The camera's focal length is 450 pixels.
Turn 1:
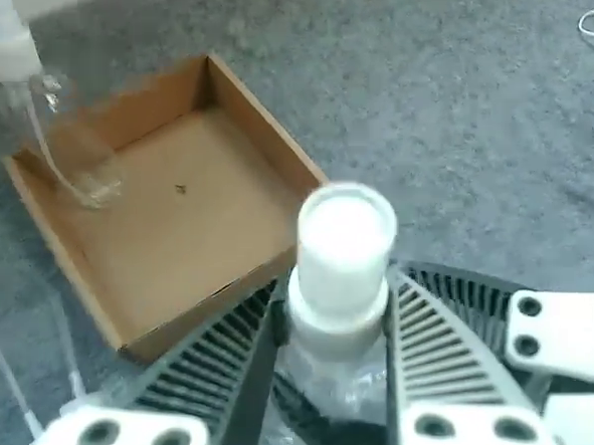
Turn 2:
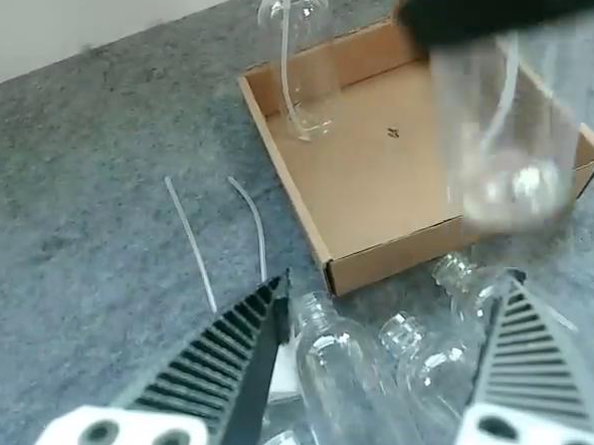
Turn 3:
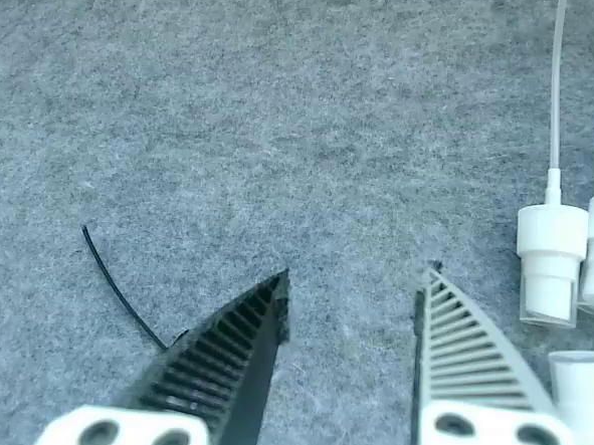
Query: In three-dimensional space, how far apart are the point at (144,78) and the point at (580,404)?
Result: approximately 22.6 centimeters
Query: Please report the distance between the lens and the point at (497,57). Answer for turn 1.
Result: approximately 37.4 centimeters
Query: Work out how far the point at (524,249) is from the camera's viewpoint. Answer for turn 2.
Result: approximately 24.2 centimeters
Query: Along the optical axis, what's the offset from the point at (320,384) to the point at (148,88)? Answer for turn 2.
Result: approximately 13.7 centimeters
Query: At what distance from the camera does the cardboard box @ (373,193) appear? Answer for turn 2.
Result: approximately 27.4 centimeters
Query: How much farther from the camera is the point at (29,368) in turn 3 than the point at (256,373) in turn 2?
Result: 8.4 centimeters
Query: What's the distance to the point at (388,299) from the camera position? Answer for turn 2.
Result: approximately 23.9 centimeters
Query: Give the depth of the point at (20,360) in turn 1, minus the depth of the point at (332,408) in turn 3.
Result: 9.4 centimeters
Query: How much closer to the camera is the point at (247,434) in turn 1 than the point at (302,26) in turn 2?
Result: 14.7 centimeters
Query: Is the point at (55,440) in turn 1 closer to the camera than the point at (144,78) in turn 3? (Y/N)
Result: Y
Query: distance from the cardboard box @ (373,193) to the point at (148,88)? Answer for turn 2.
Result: approximately 20.3 centimeters
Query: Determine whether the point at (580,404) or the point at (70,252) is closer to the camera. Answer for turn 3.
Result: the point at (580,404)
